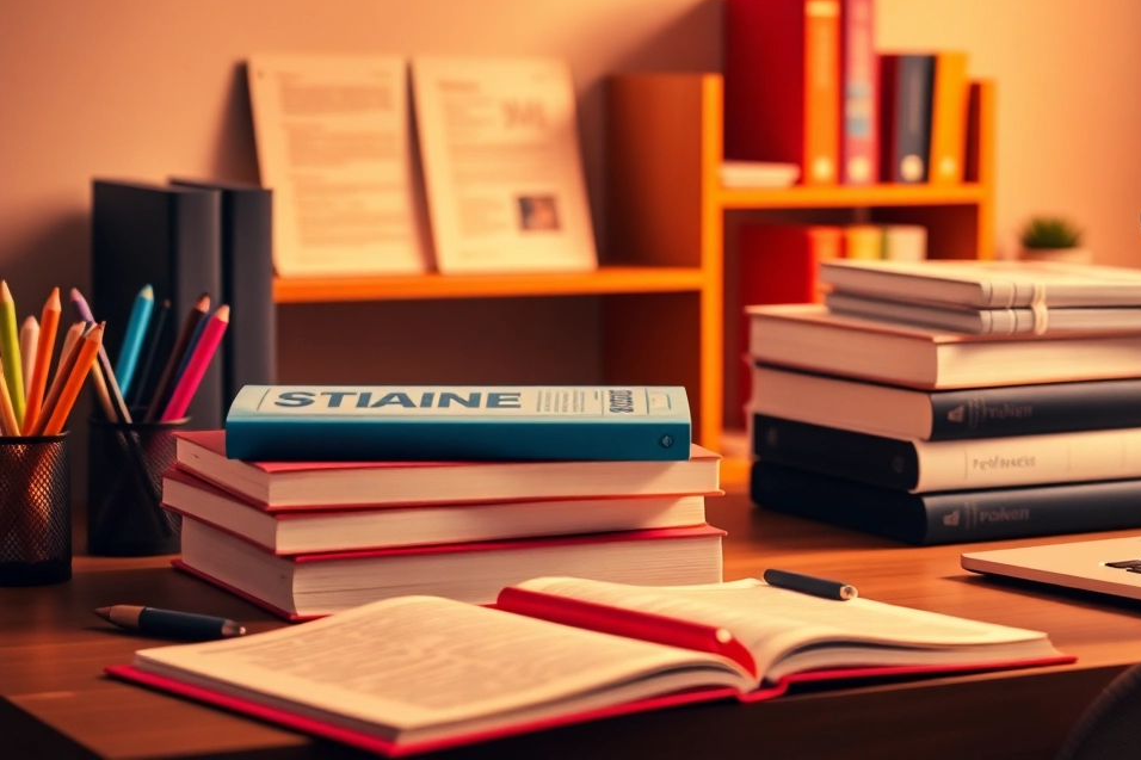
Query: If I drew a straight line from the hardcover book at [435, 477] to the blue book at [460, 424], how long would it be, in centimetres? A rough figure will do.
Result: Around 3 centimetres.
Query: How far back from the lens is the hardcover book at [435, 477], in centimetres? A rough figure will do.
Result: 125 centimetres or so.
Query: Give the 3D distance separating the red-edged book at [418, 518] and the open book at [565, 659]. (Unit: centimetres) A rough figure will do.
Result: Looks like 17 centimetres.
Query: Who is nearer to the camera, point [976, 468] or the open book at [565, 659]?
Result: Looks like the open book at [565, 659].
Query: What distance separates the blue book at [460, 424] from the camera, in centimetres? A rough figure will do.
Result: Depth: 126 centimetres.
Query: For this image, determine the depth of the red-edged book at [418, 518]. (Unit: centimetres) A rough figure will do.
Result: It's 125 centimetres away.
Query: Please determine how far apart point [494, 464] and point [1126, 605] are. (Unit: centimetres) A rough figure will do.
Result: 29 centimetres
Query: what's the real distance point [616, 473] to point [976, 468]
(Unit: centimetres) A rough figure will do.
Result: roughly 26 centimetres
